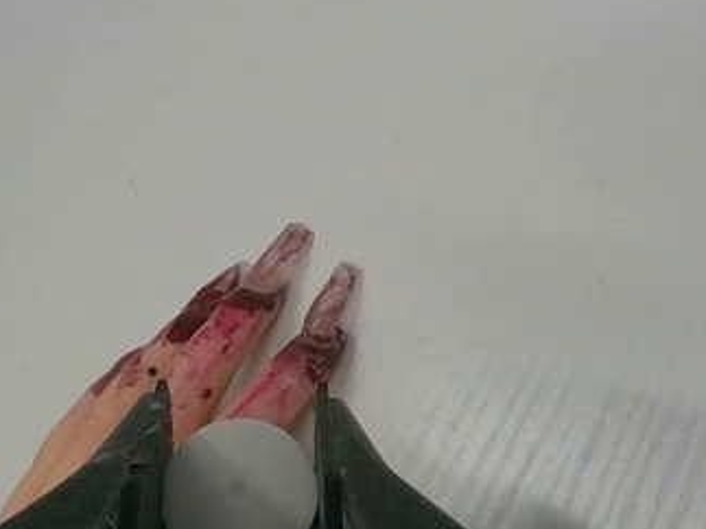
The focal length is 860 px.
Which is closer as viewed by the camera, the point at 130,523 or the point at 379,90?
the point at 130,523

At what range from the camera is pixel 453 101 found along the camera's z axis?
0.755 ft

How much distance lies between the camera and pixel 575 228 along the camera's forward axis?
198mm

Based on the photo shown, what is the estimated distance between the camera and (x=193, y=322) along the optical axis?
0.229m

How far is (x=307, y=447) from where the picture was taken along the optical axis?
0.681 ft

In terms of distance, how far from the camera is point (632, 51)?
0.681 ft

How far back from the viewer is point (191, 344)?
0.216 meters

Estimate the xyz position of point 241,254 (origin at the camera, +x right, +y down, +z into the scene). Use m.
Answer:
(-0.033, -0.003, 0.250)

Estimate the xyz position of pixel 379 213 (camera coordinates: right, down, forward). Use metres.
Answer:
(0.007, -0.013, 0.229)

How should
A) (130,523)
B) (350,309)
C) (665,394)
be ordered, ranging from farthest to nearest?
1. (350,309)
2. (665,394)
3. (130,523)

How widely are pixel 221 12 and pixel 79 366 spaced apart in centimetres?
13.1

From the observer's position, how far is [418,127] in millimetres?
233

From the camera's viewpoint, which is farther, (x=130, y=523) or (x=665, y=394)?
(x=665, y=394)

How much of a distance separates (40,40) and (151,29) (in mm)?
74

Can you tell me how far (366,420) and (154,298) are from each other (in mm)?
90

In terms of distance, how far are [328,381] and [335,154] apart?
0.221 ft

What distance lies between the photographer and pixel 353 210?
0.766ft
